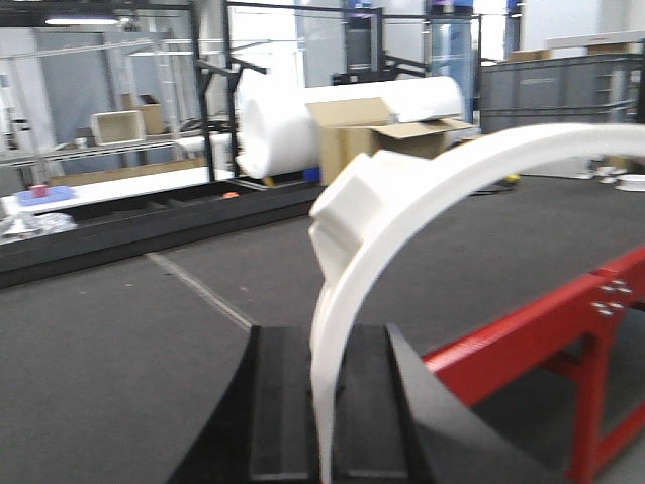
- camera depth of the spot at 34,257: 128.5 centimeters.
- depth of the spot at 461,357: 74.1 centimeters.
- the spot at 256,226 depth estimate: 154.3 centimeters.
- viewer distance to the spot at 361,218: 10.6 centimeters.
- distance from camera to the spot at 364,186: 11.0 centimeters.
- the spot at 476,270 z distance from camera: 106.0 centimeters.
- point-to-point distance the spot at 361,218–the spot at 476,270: 100.7 centimeters.
